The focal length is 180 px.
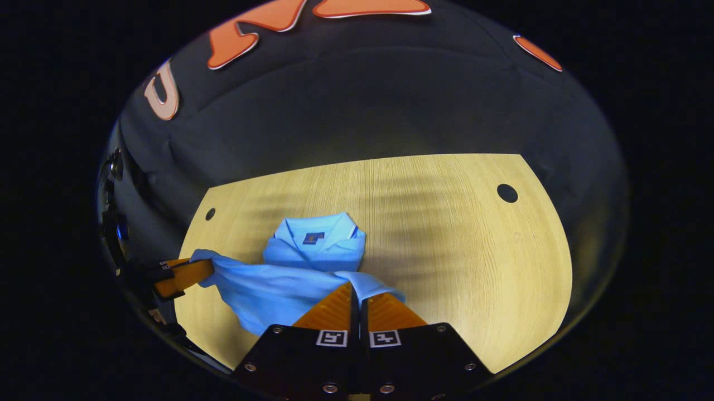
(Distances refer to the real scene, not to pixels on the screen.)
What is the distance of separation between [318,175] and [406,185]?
218 mm

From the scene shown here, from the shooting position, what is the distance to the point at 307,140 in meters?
0.366

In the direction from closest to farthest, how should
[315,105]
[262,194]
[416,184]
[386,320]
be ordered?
[386,320]
[315,105]
[416,184]
[262,194]

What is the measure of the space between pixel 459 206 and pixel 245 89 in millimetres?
484

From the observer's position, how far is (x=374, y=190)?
14.58 inches

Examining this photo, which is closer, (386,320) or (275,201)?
(386,320)

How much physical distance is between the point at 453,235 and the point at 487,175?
0.203 metres

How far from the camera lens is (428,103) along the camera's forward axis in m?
0.259

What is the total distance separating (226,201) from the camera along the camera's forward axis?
0.464 metres

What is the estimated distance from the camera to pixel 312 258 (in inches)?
11.43

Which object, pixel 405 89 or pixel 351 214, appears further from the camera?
pixel 351 214

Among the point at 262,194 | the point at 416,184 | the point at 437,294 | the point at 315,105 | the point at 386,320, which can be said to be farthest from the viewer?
the point at 262,194

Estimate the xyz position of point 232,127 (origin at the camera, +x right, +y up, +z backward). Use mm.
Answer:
(-289, 202, -299)

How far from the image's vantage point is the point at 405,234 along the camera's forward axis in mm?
293

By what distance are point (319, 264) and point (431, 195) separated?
25.3 cm

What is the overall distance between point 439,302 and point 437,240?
0.117 metres

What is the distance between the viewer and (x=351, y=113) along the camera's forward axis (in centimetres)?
29.9

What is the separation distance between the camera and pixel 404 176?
377 mm

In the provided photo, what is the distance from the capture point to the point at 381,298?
0.110m

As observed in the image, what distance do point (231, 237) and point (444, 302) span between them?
19.09 inches

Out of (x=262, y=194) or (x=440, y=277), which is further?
(x=262, y=194)

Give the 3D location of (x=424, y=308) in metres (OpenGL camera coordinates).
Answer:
(0.097, -0.172, -0.206)

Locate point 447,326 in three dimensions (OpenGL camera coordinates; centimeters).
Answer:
(4.5, -7.0, -6.2)
